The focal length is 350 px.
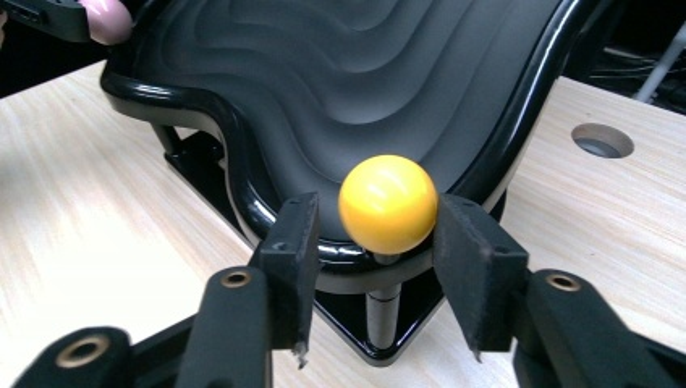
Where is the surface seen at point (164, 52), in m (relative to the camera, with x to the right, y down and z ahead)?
(-0.124, -0.098, 0.243)

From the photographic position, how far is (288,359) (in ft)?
0.681

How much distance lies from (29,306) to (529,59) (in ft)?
1.093

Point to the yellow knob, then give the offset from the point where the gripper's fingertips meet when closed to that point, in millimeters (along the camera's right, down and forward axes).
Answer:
(389, 204), offset (5, -3, -5)

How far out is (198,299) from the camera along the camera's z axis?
23.7 cm

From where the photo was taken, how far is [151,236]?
27.5 cm

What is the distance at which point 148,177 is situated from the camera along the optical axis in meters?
0.321

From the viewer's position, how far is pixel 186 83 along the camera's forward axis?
21.9 centimetres

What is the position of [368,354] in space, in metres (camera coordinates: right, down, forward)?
(0.014, 0.090, 0.197)

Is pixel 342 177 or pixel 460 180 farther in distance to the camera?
pixel 342 177

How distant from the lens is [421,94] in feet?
0.508

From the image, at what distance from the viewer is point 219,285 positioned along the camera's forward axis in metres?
0.065

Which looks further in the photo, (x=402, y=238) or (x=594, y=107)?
(x=594, y=107)

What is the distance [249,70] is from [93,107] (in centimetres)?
31.1

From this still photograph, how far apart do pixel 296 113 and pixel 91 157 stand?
0.279 meters

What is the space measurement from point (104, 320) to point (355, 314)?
167 millimetres

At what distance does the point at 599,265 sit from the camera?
23.5 centimetres

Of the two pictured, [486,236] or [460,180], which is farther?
[460,180]
